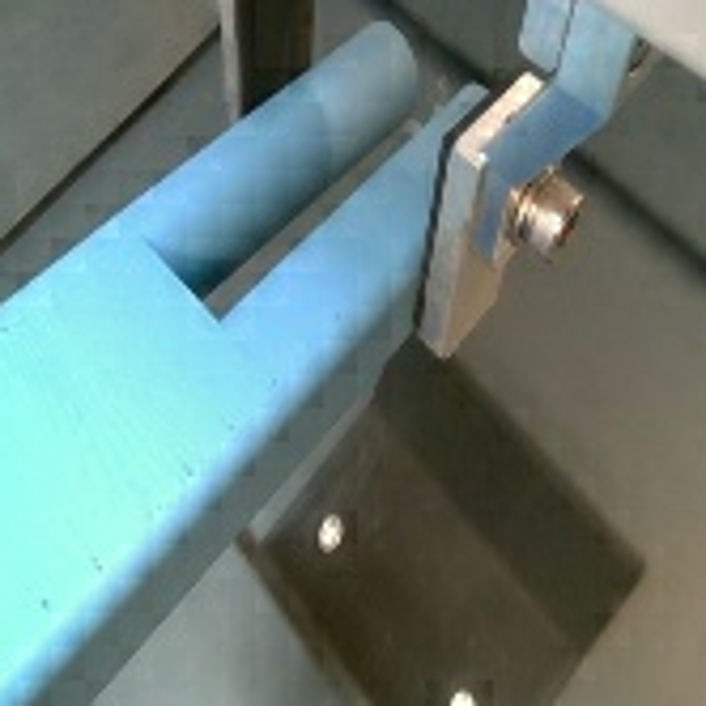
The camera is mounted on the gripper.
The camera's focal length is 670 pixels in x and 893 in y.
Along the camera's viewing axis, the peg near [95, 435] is 0.105 m out.
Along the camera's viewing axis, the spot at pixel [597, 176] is 0.352 m out.
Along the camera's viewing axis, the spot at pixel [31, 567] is 0.093 m out.
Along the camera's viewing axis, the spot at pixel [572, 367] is 0.319 m out.
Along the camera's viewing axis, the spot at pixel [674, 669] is 0.271 m out.
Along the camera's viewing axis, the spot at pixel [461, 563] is 0.286 m out.
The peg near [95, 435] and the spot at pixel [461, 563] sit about 0.208 m from each other.
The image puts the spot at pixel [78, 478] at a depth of 0.101 m.
